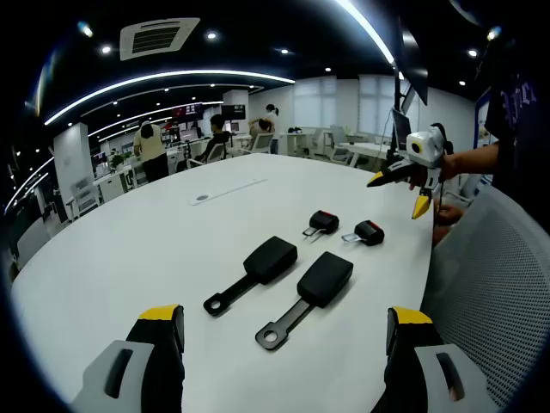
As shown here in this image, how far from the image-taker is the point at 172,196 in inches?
23.47

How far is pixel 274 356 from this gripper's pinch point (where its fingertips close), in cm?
10.2

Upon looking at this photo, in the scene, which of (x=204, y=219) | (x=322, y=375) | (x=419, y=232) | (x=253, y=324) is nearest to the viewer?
(x=322, y=375)

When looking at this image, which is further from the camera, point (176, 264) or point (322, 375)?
point (176, 264)

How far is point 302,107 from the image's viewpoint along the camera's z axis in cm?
449.3

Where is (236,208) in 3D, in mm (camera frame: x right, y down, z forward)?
(-125, -30, 473)

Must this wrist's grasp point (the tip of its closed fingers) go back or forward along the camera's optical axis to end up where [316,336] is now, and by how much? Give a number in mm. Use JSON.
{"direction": "forward", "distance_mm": 64}

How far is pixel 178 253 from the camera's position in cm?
31.5

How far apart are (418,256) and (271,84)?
626.9 cm

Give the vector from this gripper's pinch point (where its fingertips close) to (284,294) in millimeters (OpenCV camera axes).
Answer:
(-2, 44, 122)

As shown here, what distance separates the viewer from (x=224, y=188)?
614 mm

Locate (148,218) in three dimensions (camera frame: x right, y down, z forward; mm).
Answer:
(-423, -6, 456)

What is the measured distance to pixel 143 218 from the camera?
1.478ft

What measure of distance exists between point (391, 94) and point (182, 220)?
181.41 inches

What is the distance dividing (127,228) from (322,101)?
4999 mm

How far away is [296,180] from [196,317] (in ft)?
1.816

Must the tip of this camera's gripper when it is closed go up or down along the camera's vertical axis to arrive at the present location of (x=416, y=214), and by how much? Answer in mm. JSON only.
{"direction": "up", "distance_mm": 69}

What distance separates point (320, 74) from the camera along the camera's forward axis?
3.741 m

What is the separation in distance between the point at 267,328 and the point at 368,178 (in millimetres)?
657

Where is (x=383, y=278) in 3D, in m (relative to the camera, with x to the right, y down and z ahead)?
(0.155, 0.090, 0.244)

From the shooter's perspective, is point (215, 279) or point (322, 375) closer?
point (322, 375)

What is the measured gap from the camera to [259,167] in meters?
0.850

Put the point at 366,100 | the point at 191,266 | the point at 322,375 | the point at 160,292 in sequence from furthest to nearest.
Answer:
the point at 366,100 > the point at 191,266 > the point at 160,292 > the point at 322,375

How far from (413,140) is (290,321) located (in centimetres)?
38.1

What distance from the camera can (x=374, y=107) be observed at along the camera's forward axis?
3.263 metres

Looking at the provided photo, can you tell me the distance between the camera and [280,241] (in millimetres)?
288

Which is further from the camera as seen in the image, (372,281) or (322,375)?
(372,281)
